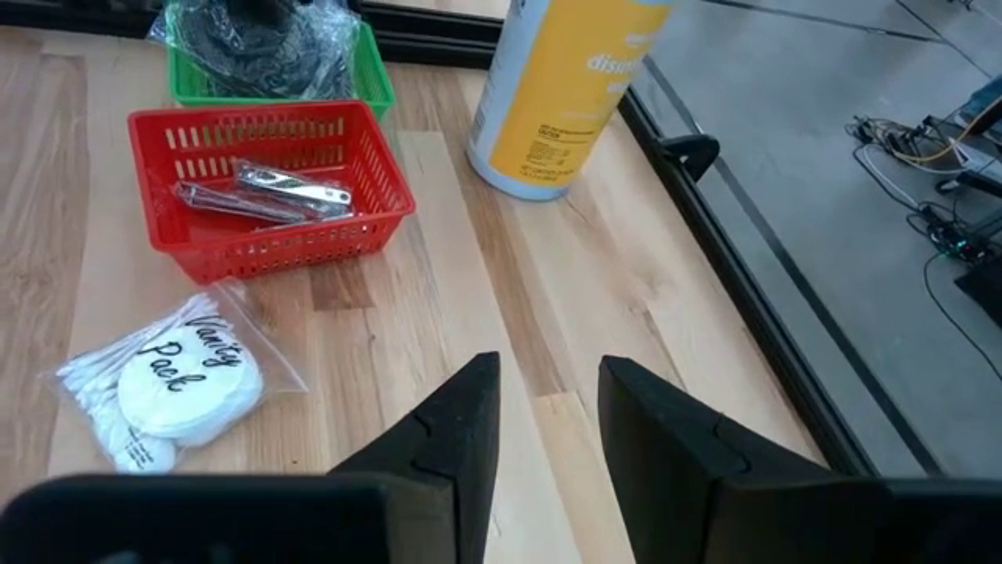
- How broad is the red tray at 318,140?
- 152mm
- Camera distance of the red tray at 318,140?
- 387mm
